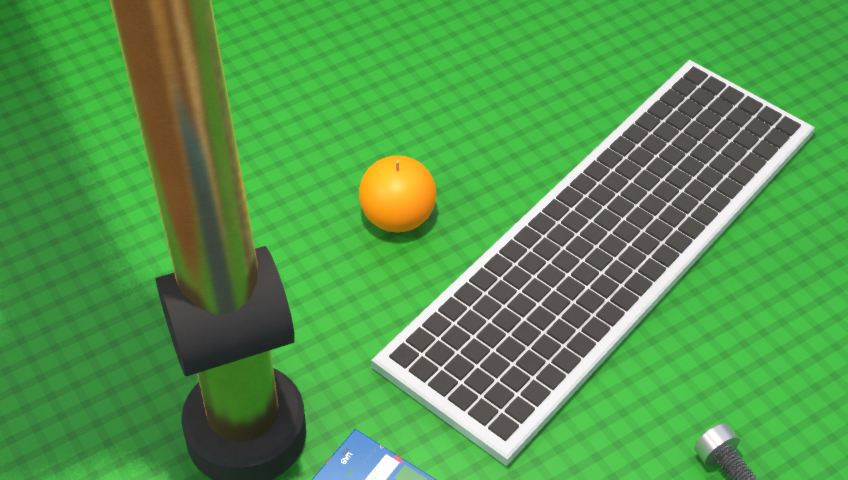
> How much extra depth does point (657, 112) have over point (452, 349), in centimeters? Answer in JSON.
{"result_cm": 15.7}
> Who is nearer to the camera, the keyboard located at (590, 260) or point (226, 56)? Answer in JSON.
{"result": "keyboard located at (590, 260)"}
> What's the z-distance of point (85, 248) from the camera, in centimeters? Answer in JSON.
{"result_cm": 108.4}
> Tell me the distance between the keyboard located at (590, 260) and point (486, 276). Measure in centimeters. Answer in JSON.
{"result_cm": 8.5}
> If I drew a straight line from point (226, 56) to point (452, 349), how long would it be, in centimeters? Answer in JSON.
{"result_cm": 39.1}
